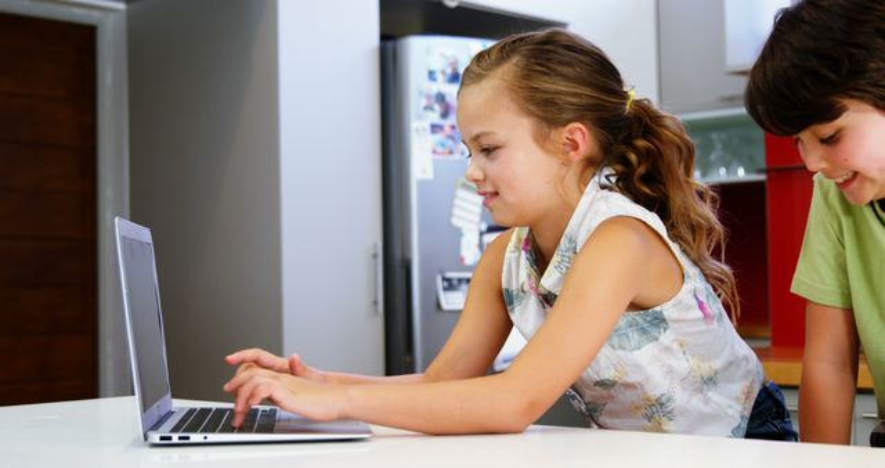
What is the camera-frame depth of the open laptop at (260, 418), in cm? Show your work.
Edges: (114, 217), (361, 440)
Real span parallel to the image plane ~ 36.1 cm
Apparent span = sqrt((361 - 114)**2 + (440 - 217)**2) = 333 px
Focal length ~ 1150 px
Depth = focal length * real span / apparent span = 1150 * 36.1 / 333 = 124.7 cm
